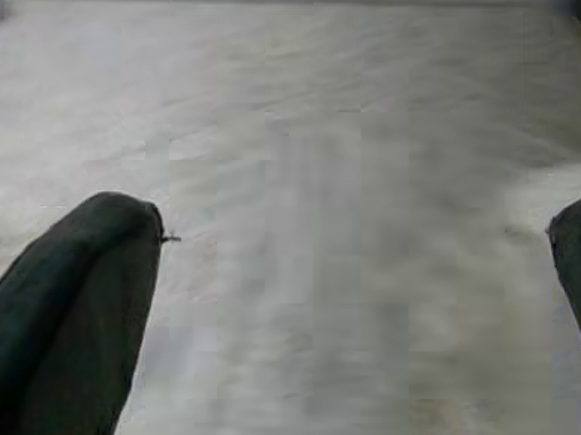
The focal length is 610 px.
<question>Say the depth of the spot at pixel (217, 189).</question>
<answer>29.7 inches</answer>
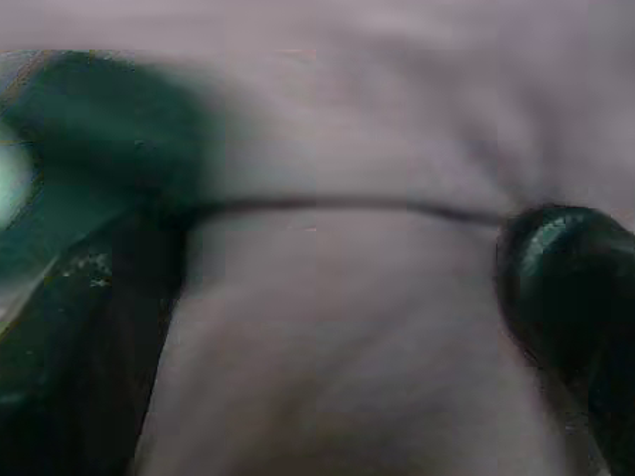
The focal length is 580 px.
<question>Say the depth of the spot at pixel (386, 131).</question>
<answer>3.5 inches</answer>
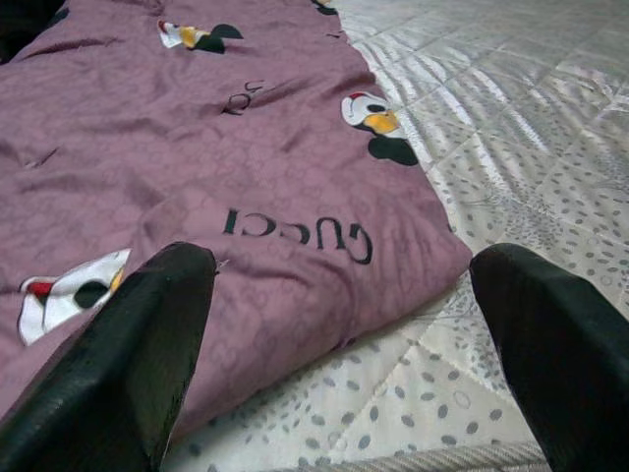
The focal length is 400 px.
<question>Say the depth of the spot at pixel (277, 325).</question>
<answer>8.1 inches</answer>
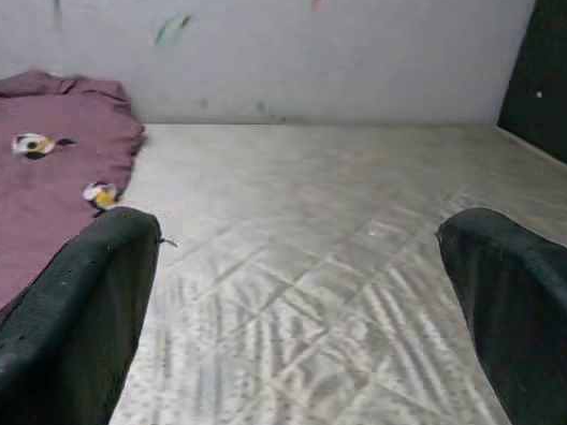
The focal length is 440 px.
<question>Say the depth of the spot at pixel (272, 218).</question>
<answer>35.1 inches</answer>
